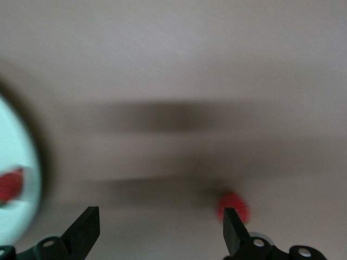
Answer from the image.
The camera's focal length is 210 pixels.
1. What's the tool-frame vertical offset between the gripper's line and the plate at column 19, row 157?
Jog 36 millimeters up.
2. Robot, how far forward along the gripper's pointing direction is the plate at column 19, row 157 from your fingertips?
Estimated 32 millimeters.
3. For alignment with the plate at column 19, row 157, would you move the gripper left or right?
From what I can see, left.
